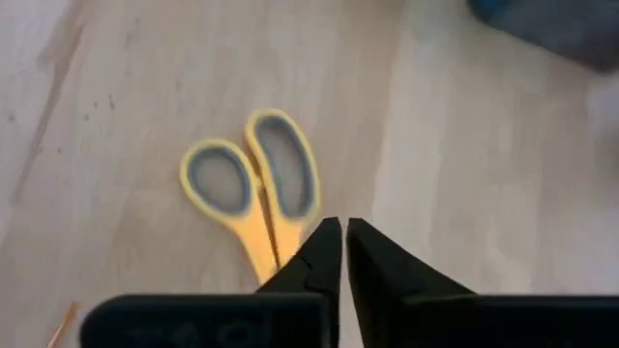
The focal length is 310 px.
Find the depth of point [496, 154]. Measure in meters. 0.235 meters
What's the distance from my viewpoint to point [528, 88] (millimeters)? 254 millimeters
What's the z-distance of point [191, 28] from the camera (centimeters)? 18.4 centimeters
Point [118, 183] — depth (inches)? 6.4 inches
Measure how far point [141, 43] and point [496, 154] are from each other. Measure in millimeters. 248 millimeters
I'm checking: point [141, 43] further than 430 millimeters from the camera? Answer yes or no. no
